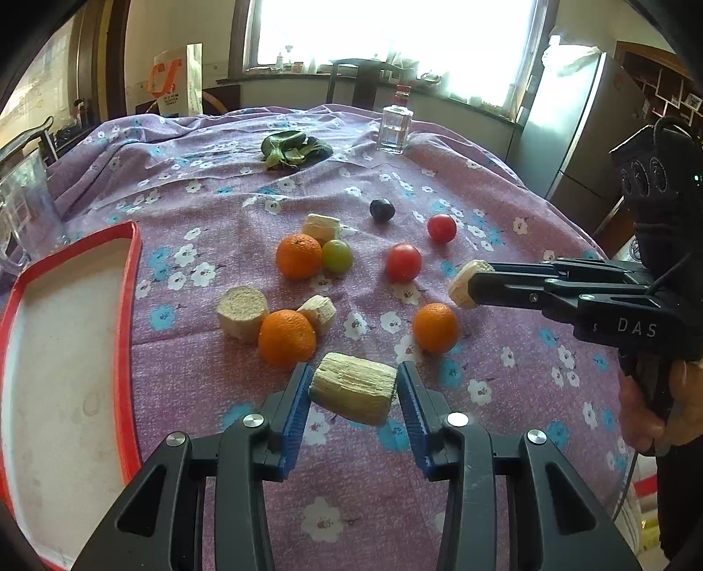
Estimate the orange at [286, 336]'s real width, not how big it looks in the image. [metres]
0.034 m wide.
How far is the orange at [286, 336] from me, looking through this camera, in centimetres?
Its depth is about 14.6 cm.
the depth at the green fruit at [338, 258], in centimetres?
It's 21.4 cm away.
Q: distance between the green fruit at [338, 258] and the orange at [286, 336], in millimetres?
That's roughly 90 mm.
